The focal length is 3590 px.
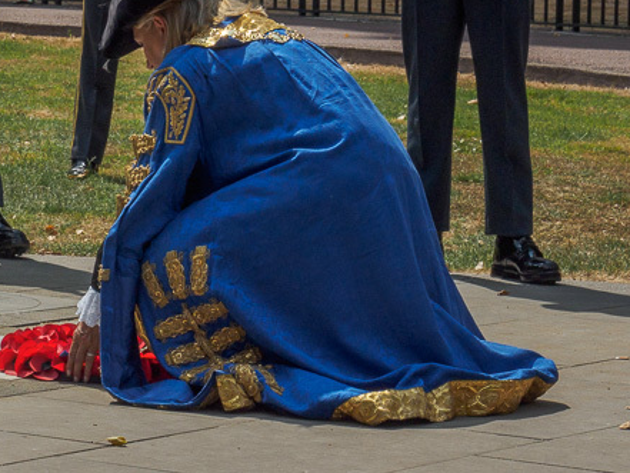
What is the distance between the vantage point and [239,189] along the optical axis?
9929mm

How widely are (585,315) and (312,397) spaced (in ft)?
11.8

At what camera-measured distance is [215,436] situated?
8941 mm

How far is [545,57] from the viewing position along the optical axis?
103 feet

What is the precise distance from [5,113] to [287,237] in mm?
15546

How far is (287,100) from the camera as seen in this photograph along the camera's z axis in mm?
10107

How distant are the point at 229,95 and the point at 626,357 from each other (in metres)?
1.87

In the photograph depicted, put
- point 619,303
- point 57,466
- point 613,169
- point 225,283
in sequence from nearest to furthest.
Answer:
point 57,466 < point 225,283 < point 619,303 < point 613,169

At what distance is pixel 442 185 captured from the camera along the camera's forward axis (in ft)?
48.2

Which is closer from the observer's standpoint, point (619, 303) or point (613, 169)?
point (619, 303)

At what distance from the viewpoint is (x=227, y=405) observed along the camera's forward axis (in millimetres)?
9519

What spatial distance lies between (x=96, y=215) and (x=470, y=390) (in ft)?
27.3

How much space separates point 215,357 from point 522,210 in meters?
4.82

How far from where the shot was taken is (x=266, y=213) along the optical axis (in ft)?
32.2

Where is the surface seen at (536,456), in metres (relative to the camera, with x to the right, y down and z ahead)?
(0.53, 0.52, 8.57)

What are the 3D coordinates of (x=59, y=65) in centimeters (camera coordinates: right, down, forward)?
(-215, -144, 3012)

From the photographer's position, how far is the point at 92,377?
34.2 ft

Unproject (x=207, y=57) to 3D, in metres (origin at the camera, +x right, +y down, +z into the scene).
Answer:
(-0.30, -0.50, 10.11)

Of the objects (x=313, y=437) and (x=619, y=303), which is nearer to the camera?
(x=313, y=437)

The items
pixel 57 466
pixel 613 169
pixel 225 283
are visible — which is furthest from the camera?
pixel 613 169

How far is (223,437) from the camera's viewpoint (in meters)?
8.91

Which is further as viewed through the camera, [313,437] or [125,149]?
[125,149]

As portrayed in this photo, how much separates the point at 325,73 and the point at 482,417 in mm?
1252
